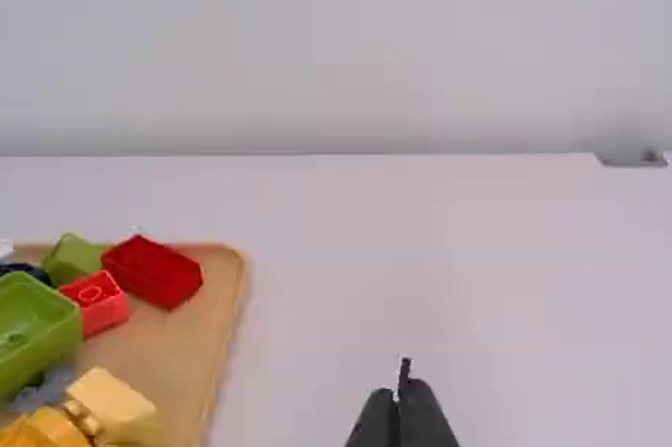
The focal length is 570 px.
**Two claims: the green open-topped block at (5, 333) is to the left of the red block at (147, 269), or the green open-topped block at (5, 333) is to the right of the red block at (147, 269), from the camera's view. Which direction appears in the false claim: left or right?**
Right

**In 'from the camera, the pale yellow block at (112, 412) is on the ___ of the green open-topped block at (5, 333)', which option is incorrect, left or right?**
Left

